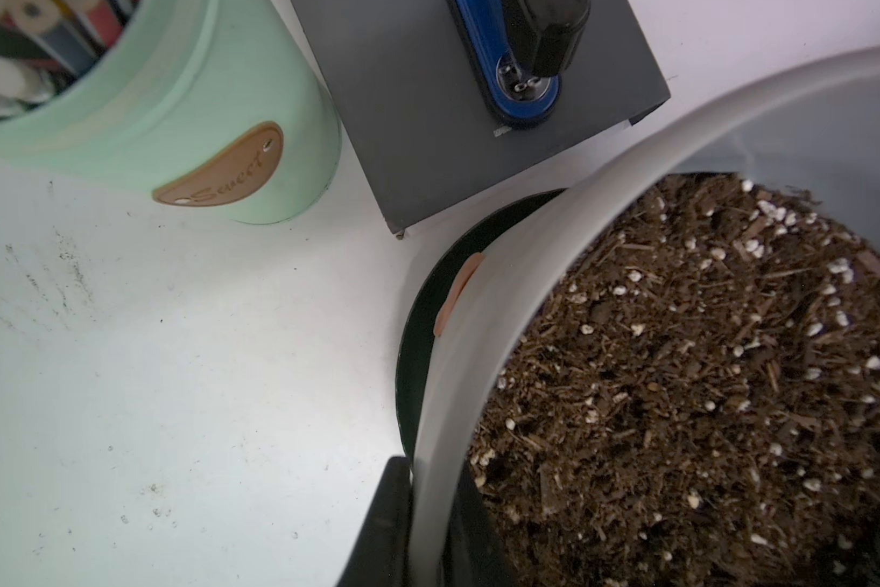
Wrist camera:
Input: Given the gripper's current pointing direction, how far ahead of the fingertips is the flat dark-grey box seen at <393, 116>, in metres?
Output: 0.150 metres
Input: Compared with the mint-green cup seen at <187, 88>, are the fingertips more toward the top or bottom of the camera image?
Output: bottom
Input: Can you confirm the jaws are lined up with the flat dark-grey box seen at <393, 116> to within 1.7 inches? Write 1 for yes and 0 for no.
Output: 0
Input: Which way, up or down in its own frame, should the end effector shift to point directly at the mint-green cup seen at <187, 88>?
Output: up
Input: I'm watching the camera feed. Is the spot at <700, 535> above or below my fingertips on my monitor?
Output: below
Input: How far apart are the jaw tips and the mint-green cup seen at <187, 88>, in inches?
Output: 4.8 inches
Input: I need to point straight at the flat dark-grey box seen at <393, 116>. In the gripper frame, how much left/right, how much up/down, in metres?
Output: 0.019 metres left and 0.068 metres up
